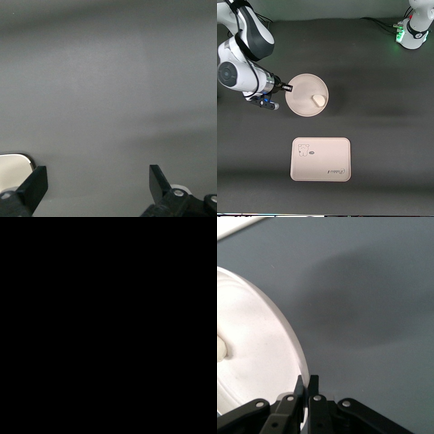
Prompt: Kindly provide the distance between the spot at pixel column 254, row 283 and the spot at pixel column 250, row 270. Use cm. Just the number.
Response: 2.8

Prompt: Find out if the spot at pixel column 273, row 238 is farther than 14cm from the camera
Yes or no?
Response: yes

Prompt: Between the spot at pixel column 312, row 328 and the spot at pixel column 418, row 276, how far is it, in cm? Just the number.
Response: 24.3

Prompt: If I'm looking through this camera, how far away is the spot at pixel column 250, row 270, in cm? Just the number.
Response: 36.2

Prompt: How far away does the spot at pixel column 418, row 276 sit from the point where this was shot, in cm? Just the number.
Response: 33.7

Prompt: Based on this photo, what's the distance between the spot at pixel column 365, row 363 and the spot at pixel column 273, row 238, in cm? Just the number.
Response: 35.7

